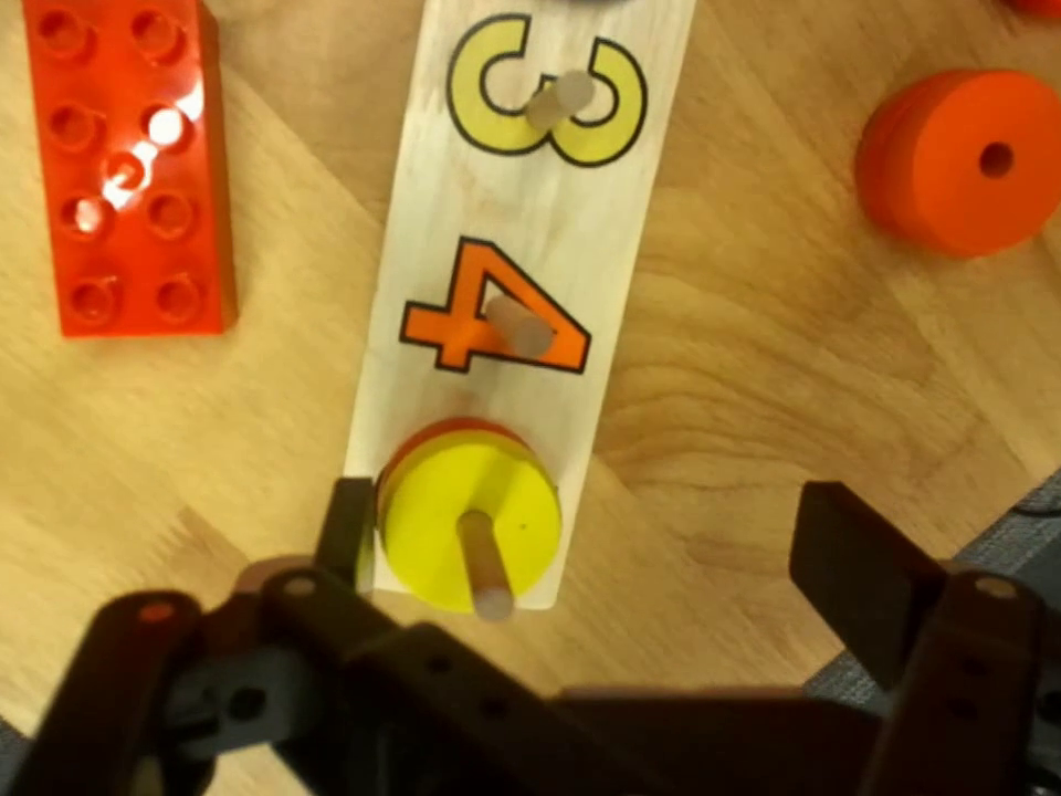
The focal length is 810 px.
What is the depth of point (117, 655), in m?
0.099
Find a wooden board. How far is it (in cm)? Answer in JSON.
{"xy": [518, 206], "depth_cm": 17.6}
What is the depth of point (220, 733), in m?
0.113
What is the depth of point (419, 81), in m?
0.170
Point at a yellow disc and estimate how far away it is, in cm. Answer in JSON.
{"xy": [470, 471], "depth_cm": 16.6}
